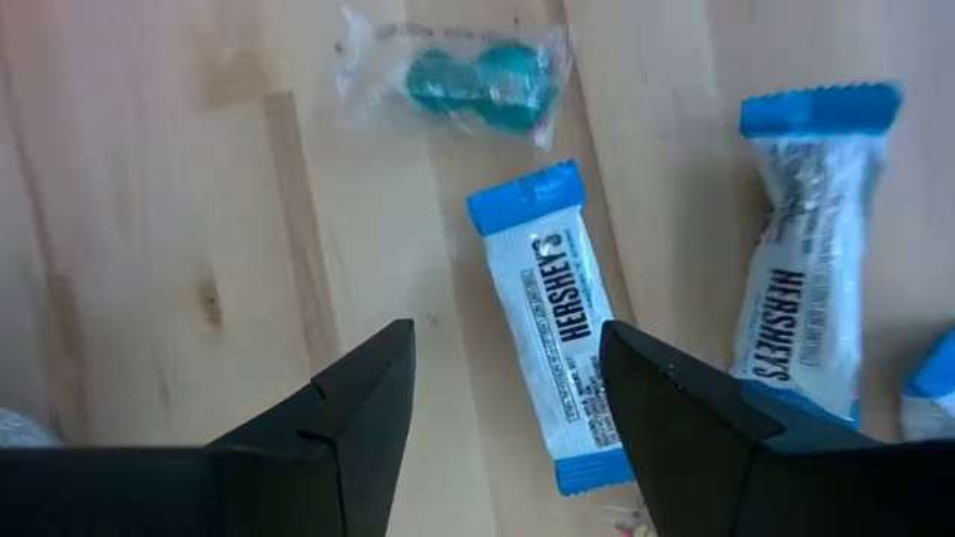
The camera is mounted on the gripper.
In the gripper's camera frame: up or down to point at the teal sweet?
up
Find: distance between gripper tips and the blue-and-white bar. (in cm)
~3.3 cm
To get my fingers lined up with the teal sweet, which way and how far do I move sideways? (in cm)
left: 1.0 cm
